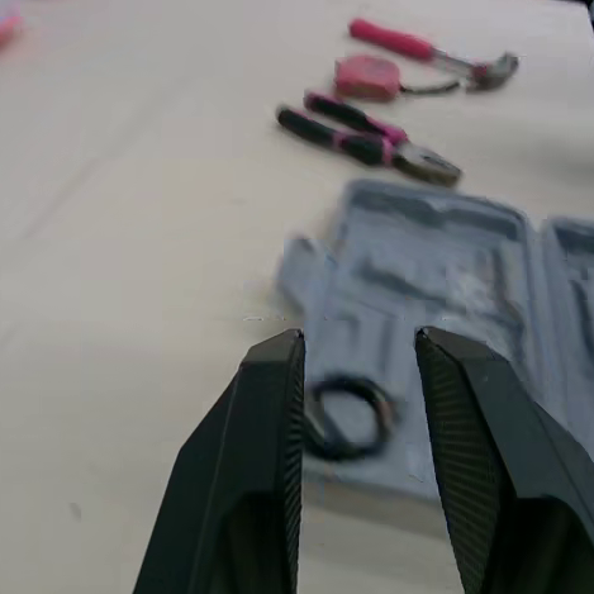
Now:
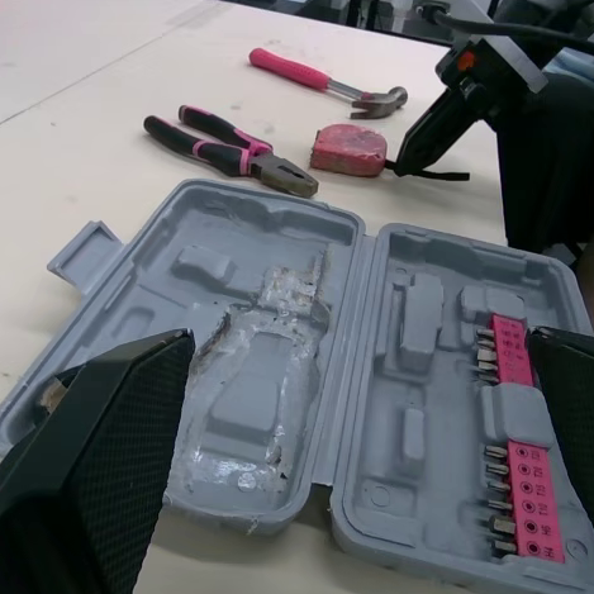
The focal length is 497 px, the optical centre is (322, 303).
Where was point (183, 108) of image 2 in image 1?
[310, 96]
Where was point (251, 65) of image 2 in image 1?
[350, 35]
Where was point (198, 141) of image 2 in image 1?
[335, 132]
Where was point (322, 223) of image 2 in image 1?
[485, 218]
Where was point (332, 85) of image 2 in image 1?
[439, 55]
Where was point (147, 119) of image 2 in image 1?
[281, 114]
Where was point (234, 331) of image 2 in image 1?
hidden
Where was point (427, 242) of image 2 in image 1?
[593, 236]
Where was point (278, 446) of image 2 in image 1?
hidden
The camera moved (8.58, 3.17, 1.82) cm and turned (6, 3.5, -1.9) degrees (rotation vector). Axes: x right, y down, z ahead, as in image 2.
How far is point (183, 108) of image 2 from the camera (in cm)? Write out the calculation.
Match in image 1: (310, 96)
Lens distortion: small
Without the rotation = (310, 96) rotated by (-6, -3.5, 1.9) degrees = (286, 153)
Parallax in x = 286 − 183 = 103 px
Pixels from centre = 286 − 322 = -36 px
Depth = (focal length × move right − pixels from centre × move ahead) ÷ parallax = (497 × 8.58 − (-36) × 1.82) ÷ 103 = (4264.26 − (-65.52)) ÷ 103 = 4329.78 ÷ 103 = 42.0 cm
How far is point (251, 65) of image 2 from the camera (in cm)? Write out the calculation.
Match in image 1: (350, 35)
Lens distortion: small
Without the rotation = (350, 35) rotated by (-6, -3.5, 1.9) degrees = (327, 100)
Parallax in x = 327 − 251 = 76 px
Pixels from centre = 327 − 322 = 5 px
Depth = (focal length × move right − pixels from centre × move ahead) ÷ parallax = (497 × 8.58 − 5 × 1.82) ÷ 76 = (4264.26 − 9.1) ÷ 76 = 4255.16 ÷ 76 = 56.0 cm
